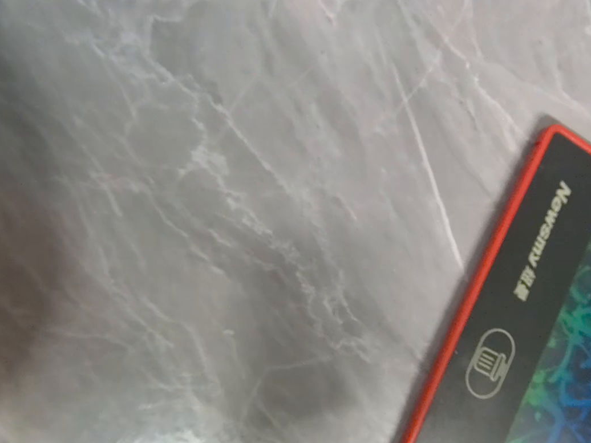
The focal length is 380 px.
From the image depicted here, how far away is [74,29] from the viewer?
4.65 inches

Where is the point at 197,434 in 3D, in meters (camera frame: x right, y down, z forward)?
(-0.026, 0.056, 0.109)

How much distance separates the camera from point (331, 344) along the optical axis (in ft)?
0.359

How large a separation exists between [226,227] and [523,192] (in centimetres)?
8.9

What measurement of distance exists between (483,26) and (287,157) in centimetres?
7.2

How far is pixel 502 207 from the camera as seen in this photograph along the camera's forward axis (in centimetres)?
11.0

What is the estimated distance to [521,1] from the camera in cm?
11.5

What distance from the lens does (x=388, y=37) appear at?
4.55 inches

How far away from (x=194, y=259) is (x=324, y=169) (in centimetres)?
4.3

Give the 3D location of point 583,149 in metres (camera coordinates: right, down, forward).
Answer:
(0.092, -0.022, 0.109)

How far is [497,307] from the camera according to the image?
0.351 ft

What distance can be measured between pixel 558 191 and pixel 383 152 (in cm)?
5.8

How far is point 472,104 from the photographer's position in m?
0.113

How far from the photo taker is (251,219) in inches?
4.45

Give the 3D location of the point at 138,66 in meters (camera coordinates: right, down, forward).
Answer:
(-0.039, -0.038, 0.117)

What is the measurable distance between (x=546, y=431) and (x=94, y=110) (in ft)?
0.515

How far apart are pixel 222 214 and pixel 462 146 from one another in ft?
0.241

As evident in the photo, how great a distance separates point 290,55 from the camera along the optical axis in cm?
11.6
